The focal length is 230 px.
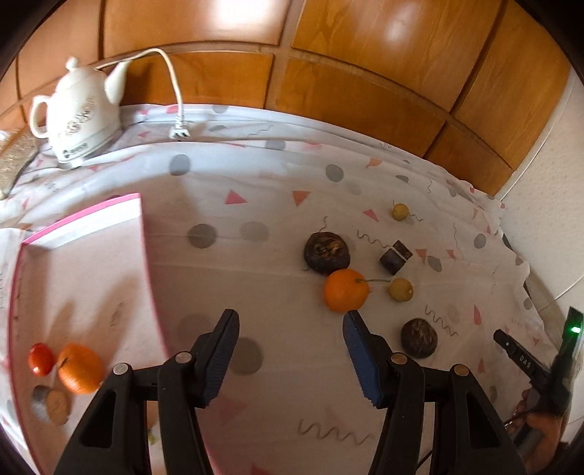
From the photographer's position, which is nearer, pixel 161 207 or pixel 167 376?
pixel 167 376

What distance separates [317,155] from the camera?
310mm

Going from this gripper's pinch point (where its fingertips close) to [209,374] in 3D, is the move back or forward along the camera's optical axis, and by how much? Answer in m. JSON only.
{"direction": "back", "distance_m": 0.062}

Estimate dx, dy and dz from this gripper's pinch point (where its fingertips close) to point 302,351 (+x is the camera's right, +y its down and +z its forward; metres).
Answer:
(0.010, 0.044, 0.042)

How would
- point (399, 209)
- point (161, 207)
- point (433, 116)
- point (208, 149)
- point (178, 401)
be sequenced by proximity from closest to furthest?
point (178, 401) → point (161, 207) → point (208, 149) → point (399, 209) → point (433, 116)

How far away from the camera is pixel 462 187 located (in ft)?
1.414

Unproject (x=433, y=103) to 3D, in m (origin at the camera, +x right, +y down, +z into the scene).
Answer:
(0.305, -0.323, 0.322)

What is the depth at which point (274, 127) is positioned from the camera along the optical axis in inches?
13.67

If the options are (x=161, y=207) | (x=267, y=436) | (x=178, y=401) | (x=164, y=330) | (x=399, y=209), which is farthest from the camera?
(x=399, y=209)

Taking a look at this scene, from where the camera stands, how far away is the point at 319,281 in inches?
8.48

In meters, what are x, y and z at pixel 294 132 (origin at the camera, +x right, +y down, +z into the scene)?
(0.007, -0.215, 0.351)

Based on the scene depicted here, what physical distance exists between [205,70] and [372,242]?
1.341ft

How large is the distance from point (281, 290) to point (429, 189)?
34.9 centimetres

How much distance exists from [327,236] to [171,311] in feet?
0.525

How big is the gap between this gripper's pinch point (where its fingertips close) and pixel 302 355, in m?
0.062

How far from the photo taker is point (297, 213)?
26.1 cm

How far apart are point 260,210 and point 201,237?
75 mm

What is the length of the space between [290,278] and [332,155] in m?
0.214

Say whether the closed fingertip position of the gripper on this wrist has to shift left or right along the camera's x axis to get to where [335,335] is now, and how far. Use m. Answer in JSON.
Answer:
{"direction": "right", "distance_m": 0.041}

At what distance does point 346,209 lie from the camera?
11.40 inches

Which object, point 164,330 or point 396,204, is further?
point 396,204

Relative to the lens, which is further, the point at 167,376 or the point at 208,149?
the point at 208,149

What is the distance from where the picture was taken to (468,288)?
0.892 feet

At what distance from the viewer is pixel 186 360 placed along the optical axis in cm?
7.0

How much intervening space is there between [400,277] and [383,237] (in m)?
0.073

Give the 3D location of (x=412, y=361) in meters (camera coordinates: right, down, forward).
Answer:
(0.047, 0.041, 0.069)

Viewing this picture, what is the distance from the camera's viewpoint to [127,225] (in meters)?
0.190
